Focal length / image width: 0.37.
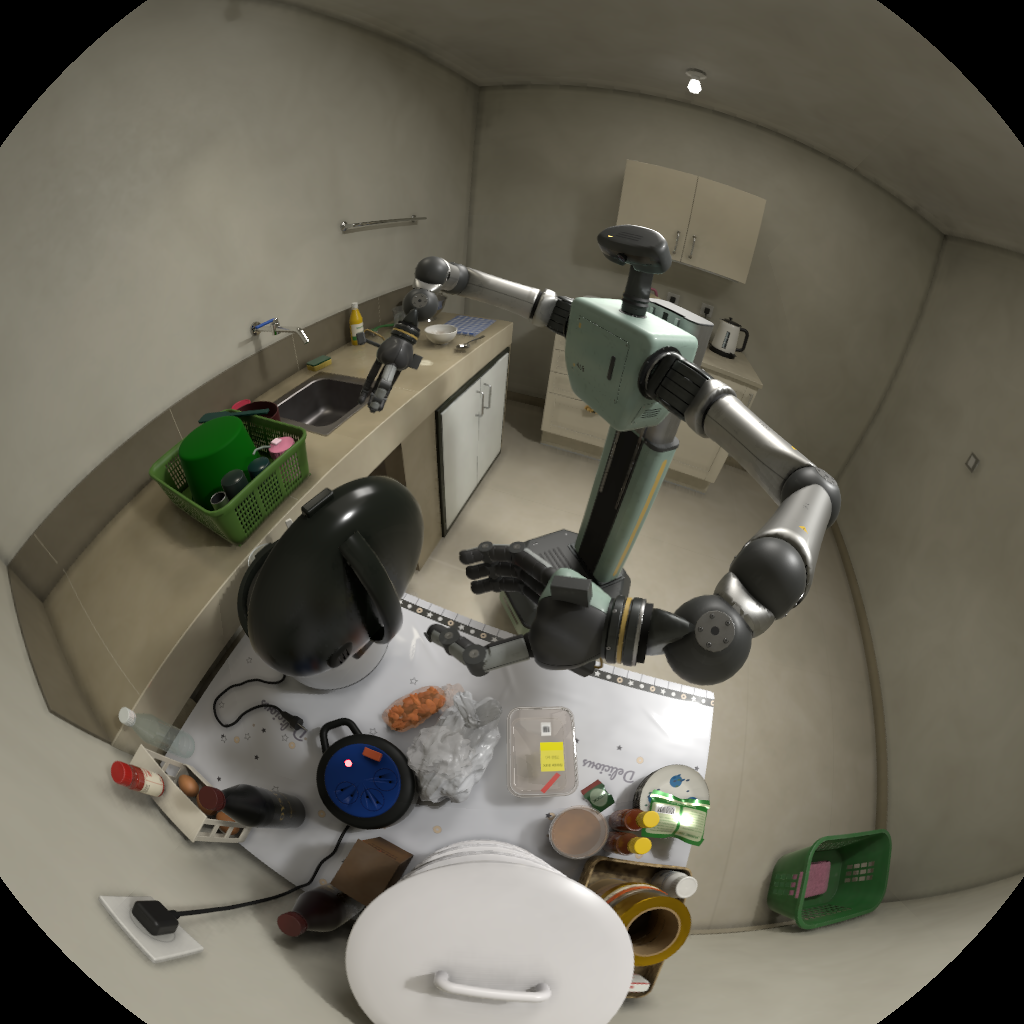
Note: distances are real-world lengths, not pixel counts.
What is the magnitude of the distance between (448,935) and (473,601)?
149.9 cm

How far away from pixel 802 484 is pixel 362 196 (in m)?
1.93

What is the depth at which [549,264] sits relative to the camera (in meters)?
2.19

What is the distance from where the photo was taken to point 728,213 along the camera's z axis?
1.36 meters

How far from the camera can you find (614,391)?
0.81m

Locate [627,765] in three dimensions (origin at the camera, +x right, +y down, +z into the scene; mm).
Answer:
(226, 497, 604)

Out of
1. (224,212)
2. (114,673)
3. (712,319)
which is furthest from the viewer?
(712,319)

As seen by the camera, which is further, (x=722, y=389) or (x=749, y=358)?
(x=749, y=358)

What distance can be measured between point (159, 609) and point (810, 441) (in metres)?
3.60

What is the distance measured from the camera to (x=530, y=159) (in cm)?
169.7

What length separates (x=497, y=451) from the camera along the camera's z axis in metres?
2.38

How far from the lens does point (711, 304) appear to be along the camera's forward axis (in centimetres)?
198.3

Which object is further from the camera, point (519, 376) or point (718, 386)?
point (519, 376)

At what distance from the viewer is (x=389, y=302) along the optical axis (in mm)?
1751

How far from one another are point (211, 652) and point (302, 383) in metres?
1.05

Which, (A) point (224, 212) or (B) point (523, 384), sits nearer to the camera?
(A) point (224, 212)

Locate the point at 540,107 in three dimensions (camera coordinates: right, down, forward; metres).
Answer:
(0.180, -2.557, 1.405)

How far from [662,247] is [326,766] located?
44.80 inches

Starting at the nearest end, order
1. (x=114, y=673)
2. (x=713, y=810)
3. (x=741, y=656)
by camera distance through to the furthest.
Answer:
1. (x=741, y=656)
2. (x=114, y=673)
3. (x=713, y=810)

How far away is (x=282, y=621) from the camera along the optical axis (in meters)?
0.30

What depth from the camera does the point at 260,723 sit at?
0.58 m

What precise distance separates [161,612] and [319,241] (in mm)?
1453

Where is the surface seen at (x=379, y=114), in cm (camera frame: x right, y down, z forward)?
(-60.5, -181.5, 96.1)
